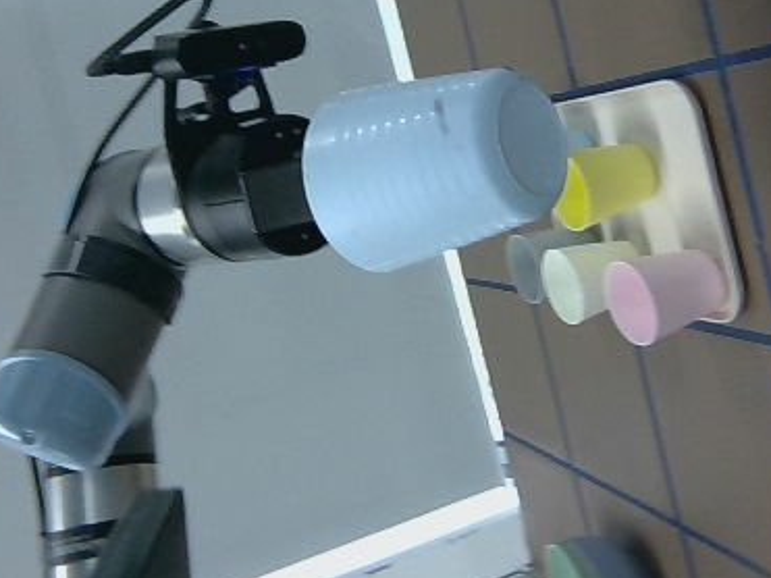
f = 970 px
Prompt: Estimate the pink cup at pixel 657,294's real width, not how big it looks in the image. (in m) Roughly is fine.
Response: 0.06m.

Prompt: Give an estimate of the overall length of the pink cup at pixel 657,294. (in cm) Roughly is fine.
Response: 10cm.

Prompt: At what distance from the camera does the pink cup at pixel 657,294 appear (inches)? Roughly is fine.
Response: 32in.

